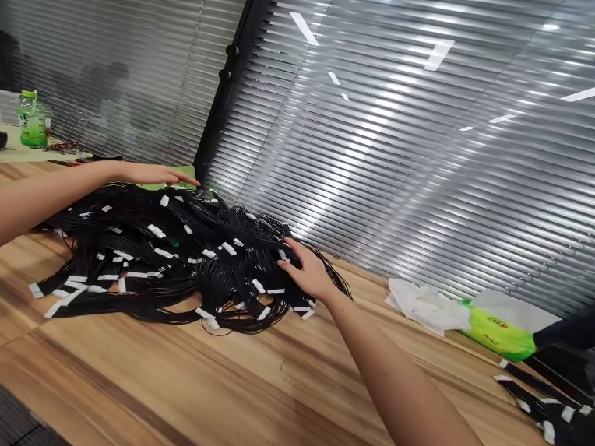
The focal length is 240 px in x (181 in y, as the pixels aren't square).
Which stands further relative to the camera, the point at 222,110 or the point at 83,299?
the point at 222,110

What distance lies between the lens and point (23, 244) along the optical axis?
355mm

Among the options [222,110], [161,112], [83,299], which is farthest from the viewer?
[161,112]

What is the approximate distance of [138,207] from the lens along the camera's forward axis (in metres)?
0.397

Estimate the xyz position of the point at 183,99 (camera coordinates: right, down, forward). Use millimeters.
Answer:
(-329, -473, 631)

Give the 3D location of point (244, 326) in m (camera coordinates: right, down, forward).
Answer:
(-0.087, 0.213, 0.397)

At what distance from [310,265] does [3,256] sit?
493 millimetres

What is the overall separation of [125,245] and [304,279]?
304 mm

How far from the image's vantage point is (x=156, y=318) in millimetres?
345

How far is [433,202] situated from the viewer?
11.282 feet

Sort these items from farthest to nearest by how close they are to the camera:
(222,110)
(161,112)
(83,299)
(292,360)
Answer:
(161,112) > (222,110) > (292,360) > (83,299)

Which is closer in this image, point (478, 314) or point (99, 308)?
point (99, 308)

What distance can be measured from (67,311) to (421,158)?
16.424 ft

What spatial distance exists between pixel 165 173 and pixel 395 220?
8.974ft

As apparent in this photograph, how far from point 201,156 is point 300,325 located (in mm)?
627

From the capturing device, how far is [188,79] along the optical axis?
2.010 ft

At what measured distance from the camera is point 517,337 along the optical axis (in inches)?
24.49

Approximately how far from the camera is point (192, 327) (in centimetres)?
35.5

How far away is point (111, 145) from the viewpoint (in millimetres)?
794

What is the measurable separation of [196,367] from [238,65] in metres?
0.799

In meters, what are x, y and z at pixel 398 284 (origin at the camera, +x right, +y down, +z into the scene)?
(0.230, 0.186, 0.632)

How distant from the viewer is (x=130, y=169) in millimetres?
309

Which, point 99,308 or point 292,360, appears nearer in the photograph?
point 99,308
